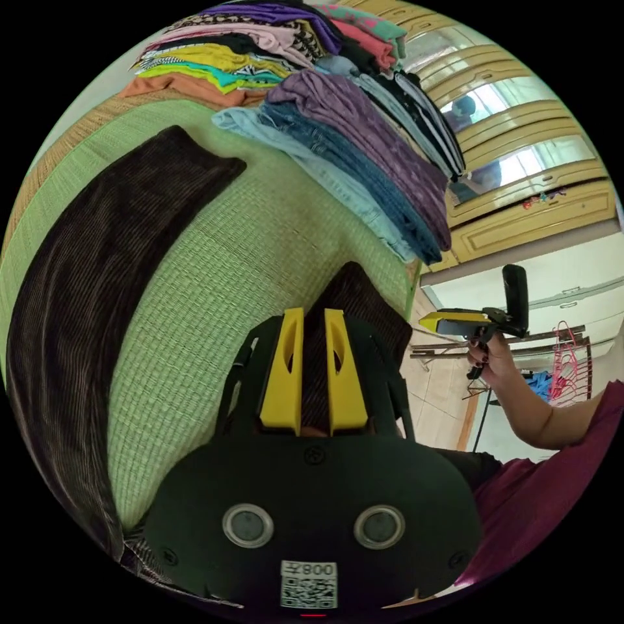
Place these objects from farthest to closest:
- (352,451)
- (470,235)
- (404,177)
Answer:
1. (470,235)
2. (404,177)
3. (352,451)

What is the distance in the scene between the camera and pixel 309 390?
0.25 m

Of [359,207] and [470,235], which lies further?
[470,235]

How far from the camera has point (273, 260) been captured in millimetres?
257

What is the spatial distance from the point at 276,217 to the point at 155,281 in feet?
0.66

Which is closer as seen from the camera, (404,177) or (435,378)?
(404,177)

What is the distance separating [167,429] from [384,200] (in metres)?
0.50

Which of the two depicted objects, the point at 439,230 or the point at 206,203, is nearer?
the point at 206,203

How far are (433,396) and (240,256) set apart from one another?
97.04 inches

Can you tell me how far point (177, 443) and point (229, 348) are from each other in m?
0.15

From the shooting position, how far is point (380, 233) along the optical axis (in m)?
0.36

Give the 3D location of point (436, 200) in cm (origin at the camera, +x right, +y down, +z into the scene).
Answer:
(29.6, -28.4, 33.0)

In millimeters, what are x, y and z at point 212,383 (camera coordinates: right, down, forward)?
(-126, 81, 197)

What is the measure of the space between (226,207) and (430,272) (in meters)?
2.07

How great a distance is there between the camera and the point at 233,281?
22.5 cm

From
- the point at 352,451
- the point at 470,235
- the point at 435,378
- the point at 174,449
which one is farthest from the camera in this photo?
the point at 435,378

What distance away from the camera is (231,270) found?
8.85 inches

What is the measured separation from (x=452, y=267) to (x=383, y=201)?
5.782 ft

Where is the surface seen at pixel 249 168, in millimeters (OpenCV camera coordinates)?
(-115, -266, 248)

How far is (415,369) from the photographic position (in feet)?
5.36

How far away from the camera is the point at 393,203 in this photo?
0.963 feet

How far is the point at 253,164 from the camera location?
252mm

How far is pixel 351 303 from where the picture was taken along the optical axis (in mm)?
295
